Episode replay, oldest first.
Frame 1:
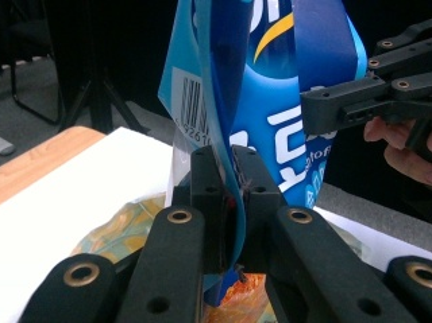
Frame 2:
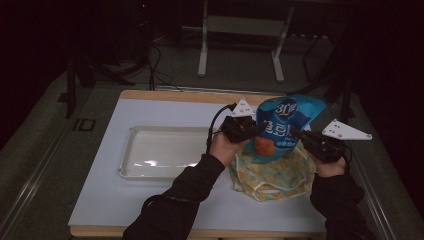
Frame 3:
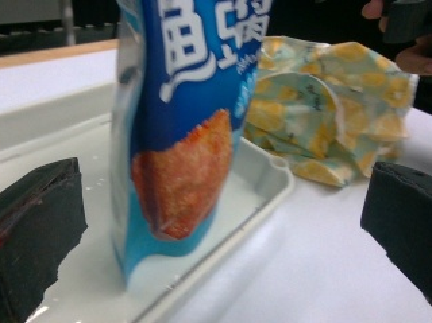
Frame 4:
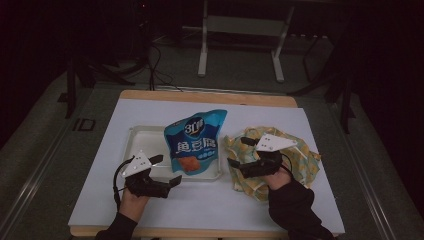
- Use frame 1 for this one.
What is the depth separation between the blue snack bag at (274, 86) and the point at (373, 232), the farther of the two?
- by 10.2 in
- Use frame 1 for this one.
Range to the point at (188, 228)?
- Roughly 2.7 in.
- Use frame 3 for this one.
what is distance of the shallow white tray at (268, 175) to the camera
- 9.9 in from the camera.
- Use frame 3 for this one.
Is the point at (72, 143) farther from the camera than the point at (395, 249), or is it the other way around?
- Probably the point at (72, 143).
